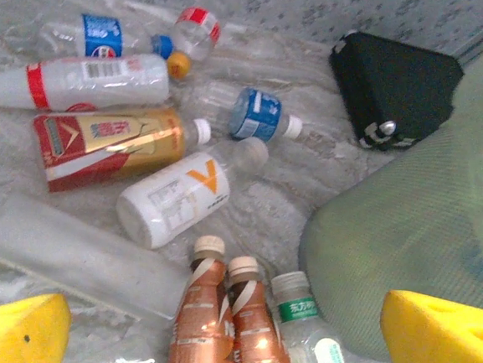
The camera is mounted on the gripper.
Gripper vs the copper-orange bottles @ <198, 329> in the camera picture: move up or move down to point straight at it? down
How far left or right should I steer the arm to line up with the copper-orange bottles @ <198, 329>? left: 0.021m
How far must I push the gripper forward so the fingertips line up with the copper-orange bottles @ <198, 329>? approximately 0.133m
